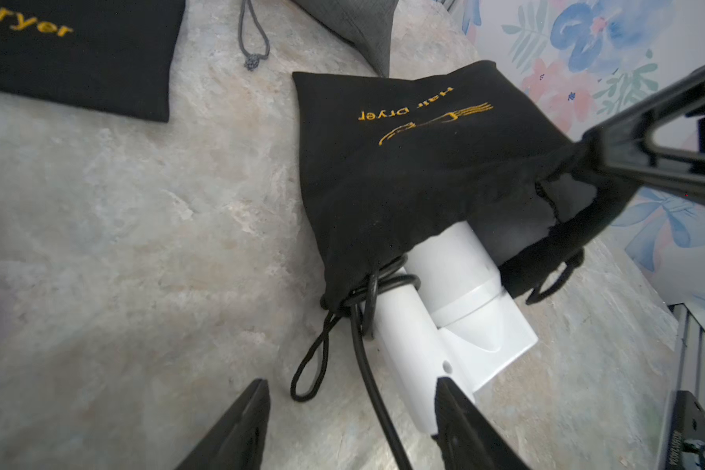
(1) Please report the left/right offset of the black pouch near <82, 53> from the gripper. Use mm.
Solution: 181 to the left
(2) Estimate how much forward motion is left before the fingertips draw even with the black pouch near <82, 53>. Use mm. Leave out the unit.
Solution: 147
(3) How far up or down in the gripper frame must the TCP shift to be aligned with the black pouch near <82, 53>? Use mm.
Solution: 112 up
